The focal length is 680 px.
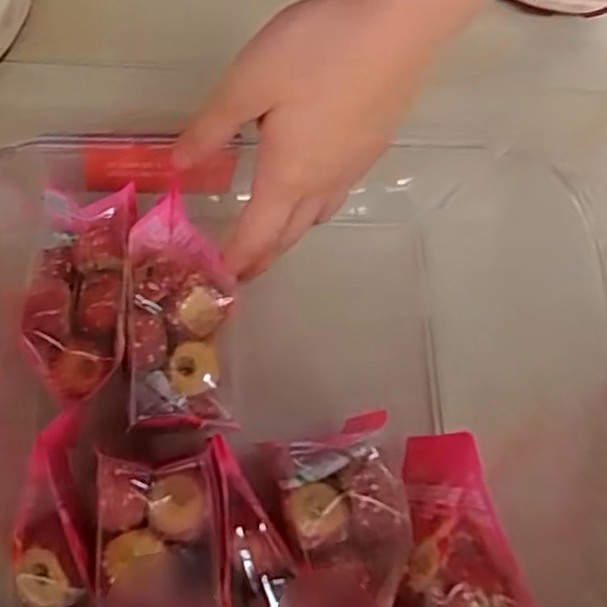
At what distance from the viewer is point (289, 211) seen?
0.302 meters

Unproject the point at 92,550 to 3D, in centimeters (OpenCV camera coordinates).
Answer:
(-9.6, 10.8, 29.9)

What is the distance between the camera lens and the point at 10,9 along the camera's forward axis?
396 mm

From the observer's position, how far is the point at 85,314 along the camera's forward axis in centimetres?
33.4

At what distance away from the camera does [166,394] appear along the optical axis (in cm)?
32.9

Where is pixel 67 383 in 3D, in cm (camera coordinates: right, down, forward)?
(-12.0, 4.0, 32.9)

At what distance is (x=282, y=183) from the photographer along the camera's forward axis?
0.286 m

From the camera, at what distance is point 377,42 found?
0.246 metres

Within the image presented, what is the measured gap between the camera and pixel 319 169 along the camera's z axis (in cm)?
28.5

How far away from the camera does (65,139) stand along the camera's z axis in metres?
0.307

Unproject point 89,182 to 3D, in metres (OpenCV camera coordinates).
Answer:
(-0.118, -0.067, 0.351)

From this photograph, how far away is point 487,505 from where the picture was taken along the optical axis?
337 millimetres
